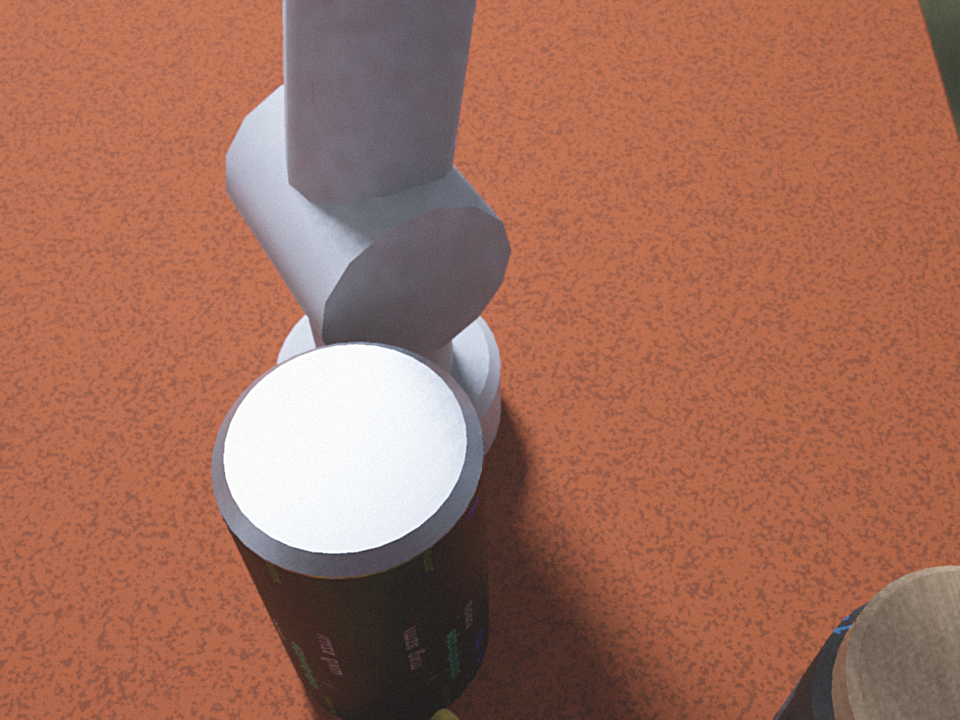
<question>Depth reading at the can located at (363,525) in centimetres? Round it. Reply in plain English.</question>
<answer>Roughly 24 cm.</answer>
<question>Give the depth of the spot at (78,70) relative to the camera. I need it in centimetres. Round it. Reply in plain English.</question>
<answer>About 52 cm.</answer>
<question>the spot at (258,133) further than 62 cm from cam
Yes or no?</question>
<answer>no</answer>
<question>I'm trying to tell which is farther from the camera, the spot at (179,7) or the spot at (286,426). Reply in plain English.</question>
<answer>The spot at (179,7).</answer>
